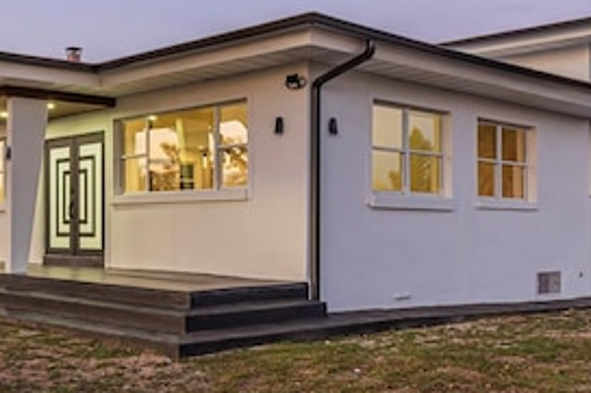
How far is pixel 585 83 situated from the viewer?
11.5m

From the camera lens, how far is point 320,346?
22.8 feet

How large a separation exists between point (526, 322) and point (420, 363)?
3.34 m

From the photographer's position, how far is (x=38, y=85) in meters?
9.03

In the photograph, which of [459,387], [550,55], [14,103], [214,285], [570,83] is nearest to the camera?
[459,387]

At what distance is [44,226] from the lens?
11679mm

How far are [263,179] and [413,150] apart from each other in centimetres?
219

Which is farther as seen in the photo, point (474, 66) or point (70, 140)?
point (70, 140)

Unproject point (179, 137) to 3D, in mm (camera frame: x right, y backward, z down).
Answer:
(-1590, -9747, -794)

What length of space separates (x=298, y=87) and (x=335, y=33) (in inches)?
35.0

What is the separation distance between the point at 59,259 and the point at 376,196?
533cm

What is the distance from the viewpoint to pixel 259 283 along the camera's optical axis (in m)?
8.06

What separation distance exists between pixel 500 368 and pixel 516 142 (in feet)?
20.0

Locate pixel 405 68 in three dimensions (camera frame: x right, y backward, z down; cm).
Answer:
(128, -871, -151)

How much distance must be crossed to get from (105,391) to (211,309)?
1.92 m

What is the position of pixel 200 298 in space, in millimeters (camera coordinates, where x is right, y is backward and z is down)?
(-933, -7014, 998)

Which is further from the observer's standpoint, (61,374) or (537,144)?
(537,144)

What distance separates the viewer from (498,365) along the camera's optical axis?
617 centimetres

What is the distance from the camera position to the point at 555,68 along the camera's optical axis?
13.3m

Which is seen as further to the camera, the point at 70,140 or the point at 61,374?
the point at 70,140

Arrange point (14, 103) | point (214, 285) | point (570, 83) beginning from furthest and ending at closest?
point (570, 83) → point (14, 103) → point (214, 285)

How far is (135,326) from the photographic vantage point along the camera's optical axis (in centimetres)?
705

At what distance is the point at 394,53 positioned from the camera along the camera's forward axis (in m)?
8.35
